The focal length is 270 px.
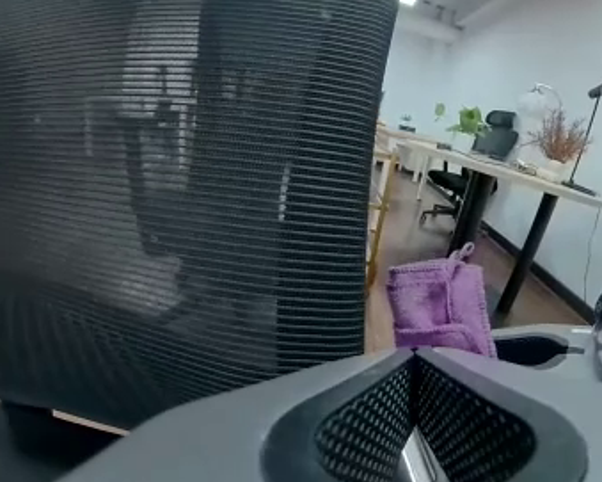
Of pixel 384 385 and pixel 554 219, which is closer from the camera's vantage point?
pixel 384 385

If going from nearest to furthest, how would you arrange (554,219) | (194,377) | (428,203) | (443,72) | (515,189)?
1. (194,377)
2. (554,219)
3. (515,189)
4. (428,203)
5. (443,72)

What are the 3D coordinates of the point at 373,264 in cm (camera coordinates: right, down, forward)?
(31.3, 10.5, 116.1)

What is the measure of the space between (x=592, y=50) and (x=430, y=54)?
3245mm

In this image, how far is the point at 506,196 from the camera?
5.995 feet

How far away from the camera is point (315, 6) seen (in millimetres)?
135

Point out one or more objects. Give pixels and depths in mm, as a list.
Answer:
- purple cloth (437, 308): 157 mm

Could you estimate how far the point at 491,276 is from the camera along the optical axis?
1.448 m

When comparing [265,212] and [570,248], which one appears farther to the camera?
[570,248]

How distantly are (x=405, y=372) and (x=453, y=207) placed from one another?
2.722 metres

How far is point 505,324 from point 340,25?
1.429 metres

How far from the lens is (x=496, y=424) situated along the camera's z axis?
55 millimetres

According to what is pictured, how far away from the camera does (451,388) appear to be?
0.230 ft

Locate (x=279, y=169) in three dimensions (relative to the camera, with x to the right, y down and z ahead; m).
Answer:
(-0.012, -0.036, 0.142)

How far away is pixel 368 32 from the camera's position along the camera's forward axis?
0.133 m

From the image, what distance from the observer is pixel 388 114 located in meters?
4.129

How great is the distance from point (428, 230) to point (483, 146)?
990 millimetres

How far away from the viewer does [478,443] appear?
0.190ft
